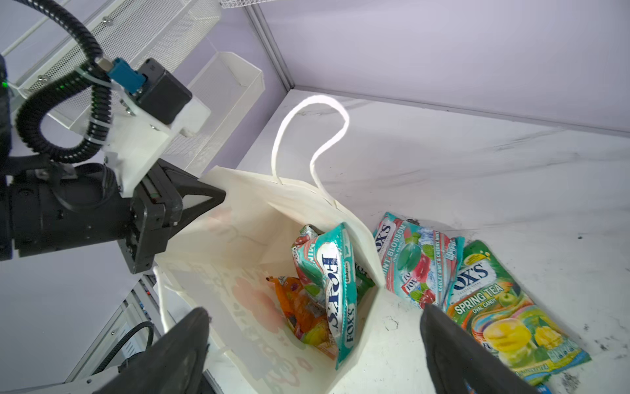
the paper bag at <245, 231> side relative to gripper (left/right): Left
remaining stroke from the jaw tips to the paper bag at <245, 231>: 8.1 in
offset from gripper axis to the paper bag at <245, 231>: 3.7 in to the left and 4.4 in down
